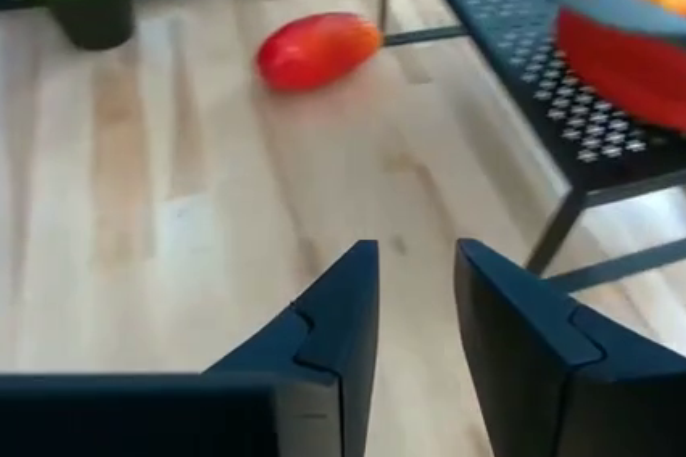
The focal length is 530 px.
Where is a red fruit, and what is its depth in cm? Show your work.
Location: (324, 44)
Opposite edges: (261, 76), (369, 22)
Size in pixels = √((369 − 261)² + (76 − 22)²) = 121 px
Real size ≈ 11.4 cm
Depth = focal length × real size / size in pixels = 530 × 11.4 / 121 = 49.9 cm
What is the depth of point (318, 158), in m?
0.437
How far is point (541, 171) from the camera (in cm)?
44.7
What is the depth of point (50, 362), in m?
0.317
